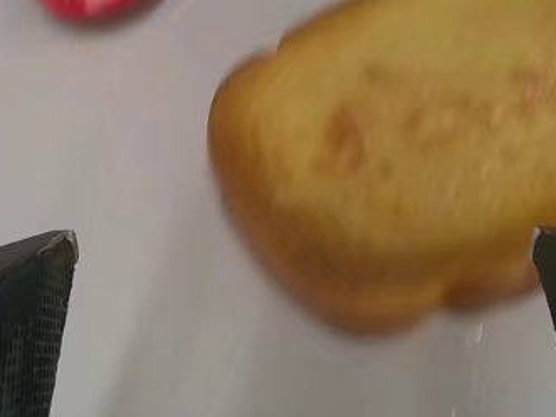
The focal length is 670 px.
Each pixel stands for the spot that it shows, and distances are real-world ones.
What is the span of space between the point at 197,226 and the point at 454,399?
0.090m

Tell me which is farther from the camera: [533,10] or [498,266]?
[533,10]

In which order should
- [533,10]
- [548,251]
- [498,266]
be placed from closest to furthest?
[548,251], [498,266], [533,10]

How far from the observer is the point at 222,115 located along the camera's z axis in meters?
0.203

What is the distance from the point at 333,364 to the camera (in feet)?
0.588

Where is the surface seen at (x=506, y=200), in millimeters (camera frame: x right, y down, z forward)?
(59, -2, 173)

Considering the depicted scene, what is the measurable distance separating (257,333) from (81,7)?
0.443 ft

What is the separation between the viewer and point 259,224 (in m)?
0.181

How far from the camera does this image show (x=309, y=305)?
0.189m

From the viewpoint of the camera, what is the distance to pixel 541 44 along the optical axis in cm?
19.8

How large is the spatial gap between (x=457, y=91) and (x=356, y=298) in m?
0.071

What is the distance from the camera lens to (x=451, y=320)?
18.1 cm

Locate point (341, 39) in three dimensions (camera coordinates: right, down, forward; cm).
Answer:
(2.0, -5.4, 21.2)

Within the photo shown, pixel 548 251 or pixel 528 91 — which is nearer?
pixel 548 251

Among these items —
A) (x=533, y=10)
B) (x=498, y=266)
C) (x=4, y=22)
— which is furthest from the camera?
(x=4, y=22)

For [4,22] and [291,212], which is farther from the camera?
[4,22]

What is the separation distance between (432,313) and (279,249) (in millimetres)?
46

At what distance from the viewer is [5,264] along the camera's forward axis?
0.251ft

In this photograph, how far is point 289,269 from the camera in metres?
0.174

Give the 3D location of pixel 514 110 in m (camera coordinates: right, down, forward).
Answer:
(0.066, -0.028, 0.187)

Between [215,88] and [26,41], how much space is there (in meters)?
0.087

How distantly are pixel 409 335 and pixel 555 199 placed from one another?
52 mm

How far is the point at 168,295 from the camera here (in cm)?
19.5
